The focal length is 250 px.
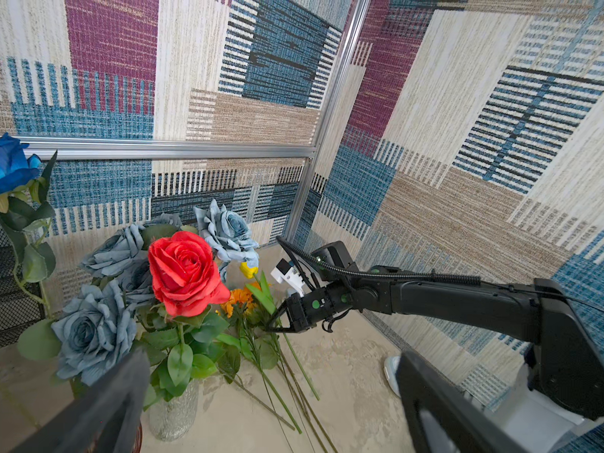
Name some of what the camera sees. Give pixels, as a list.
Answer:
- yellow tulip (248, 270)

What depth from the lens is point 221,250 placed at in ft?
0.880

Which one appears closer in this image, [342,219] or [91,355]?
[91,355]

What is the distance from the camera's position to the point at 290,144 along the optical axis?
85.3 cm

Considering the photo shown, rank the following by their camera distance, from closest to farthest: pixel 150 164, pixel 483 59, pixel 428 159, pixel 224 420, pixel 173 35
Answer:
pixel 173 35
pixel 224 420
pixel 150 164
pixel 483 59
pixel 428 159

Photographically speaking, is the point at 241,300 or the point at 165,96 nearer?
the point at 165,96

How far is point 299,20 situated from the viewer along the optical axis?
0.634 meters

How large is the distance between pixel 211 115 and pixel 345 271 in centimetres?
46.4

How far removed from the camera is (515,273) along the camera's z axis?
0.644 m

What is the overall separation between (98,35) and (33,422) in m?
0.608

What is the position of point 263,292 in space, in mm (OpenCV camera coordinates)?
(-109, 168, 693)

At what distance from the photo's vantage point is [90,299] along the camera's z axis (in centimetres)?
23.8

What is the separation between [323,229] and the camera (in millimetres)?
1009

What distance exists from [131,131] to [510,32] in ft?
2.659

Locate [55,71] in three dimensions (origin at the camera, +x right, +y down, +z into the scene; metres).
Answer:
(-0.396, -0.233, 0.367)

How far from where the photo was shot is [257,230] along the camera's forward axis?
37.54 inches

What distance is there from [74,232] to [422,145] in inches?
34.14

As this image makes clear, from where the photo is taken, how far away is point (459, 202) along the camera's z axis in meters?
0.687
